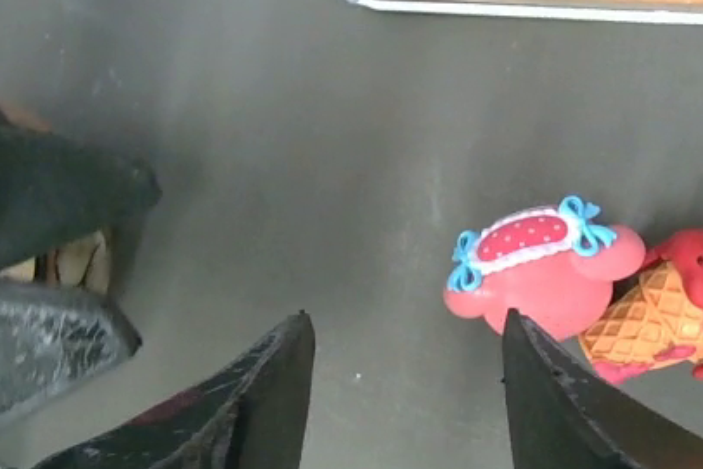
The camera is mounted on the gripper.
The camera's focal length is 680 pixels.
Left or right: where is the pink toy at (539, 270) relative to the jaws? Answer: Right, as far as I can tell.
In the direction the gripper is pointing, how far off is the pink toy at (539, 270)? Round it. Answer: 3 cm.
